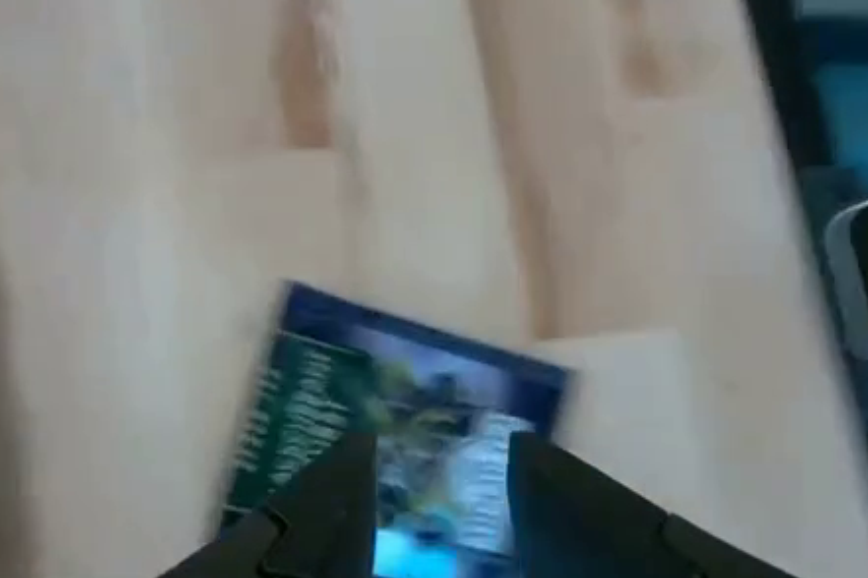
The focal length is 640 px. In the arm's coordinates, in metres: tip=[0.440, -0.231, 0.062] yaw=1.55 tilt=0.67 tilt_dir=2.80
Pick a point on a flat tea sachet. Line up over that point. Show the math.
Flat tea sachet: at (394, 455)
Where the gripper would land: (400, 482)
Gap right in the picture ≈ -0.002 m
Gap up in the picture ≈ 0.007 m
Picture right, in the arm's axes = (cos(yaw), sin(yaw)) = (cos(1.55), sin(1.55)) = (0.021, 1.000)
Picture up, in the arm's axes = (-sin(yaw), cos(yaw)) = (-1.000, 0.021)
Move = gap right × picture right + gap up × picture up = -0.002 × (0.021, 1.000) + 0.007 × (-1.000, 0.021) = (-0.007, -0.002) m
Goal = tip + move = (0.440, -0.231) + (-0.007, -0.002) = (0.433, -0.233) m
Distance to move = √((-0.007)² + (-0.002)²) = 0.007 m
Lined up already (within 0.02 m)? 0.007 < 0.02, so yes
